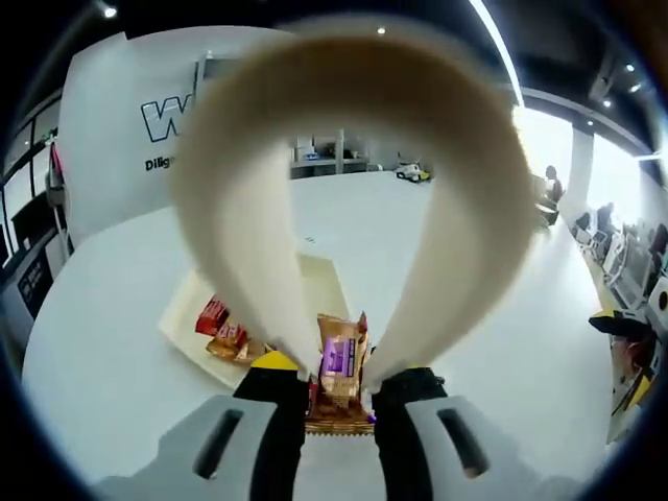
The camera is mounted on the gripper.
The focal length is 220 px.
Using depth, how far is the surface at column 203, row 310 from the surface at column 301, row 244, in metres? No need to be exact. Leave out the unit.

0.21

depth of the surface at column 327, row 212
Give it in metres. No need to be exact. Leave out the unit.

0.53

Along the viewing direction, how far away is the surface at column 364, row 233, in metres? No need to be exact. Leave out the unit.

0.43

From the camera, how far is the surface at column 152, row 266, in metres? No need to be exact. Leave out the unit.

0.29

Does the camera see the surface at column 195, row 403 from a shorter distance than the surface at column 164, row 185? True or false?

True.

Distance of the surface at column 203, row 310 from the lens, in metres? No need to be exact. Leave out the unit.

0.21

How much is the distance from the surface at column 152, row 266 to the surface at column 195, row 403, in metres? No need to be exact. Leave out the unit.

0.29

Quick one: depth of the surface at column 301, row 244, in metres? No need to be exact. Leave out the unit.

0.38

